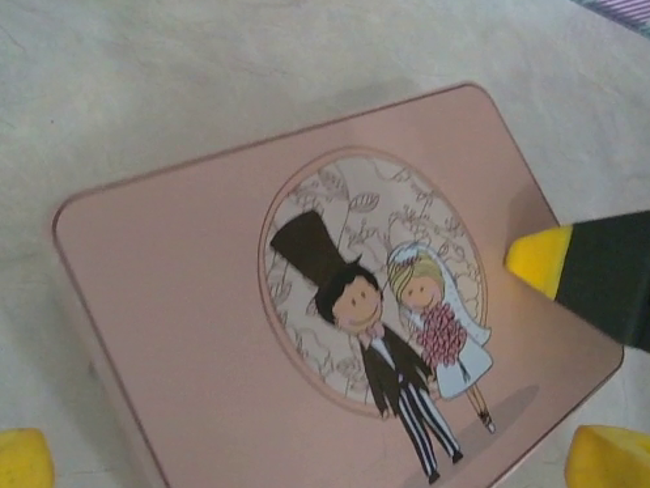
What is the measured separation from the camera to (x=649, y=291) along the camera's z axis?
0.707ft

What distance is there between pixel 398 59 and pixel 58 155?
0.26 m

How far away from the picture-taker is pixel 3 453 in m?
0.08

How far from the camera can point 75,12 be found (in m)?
0.29

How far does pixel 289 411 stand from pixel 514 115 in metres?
0.35

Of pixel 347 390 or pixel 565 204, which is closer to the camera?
pixel 347 390

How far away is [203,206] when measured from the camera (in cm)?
20.0

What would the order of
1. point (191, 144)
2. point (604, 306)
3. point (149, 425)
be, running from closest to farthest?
point (149, 425), point (604, 306), point (191, 144)

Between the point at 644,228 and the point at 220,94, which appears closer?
the point at 644,228

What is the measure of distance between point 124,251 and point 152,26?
0.19 m

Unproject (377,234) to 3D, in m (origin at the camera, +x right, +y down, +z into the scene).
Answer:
(0.023, -0.004, 0.230)

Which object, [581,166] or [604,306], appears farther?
[581,166]

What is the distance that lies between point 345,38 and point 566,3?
0.992 ft

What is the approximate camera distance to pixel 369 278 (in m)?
0.22

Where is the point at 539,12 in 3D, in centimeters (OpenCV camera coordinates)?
(20.9, -22.6, 51.4)

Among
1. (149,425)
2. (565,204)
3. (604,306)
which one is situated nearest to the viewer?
(149,425)

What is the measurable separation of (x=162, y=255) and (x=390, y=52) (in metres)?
0.28

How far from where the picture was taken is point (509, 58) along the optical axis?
1.532 ft

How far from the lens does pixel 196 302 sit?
0.615 ft

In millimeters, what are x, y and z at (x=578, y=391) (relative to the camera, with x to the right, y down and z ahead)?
(126, 74, 257)

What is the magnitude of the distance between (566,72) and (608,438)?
1.633 feet

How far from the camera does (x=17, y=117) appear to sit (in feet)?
0.84

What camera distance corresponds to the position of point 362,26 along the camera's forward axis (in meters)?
0.39
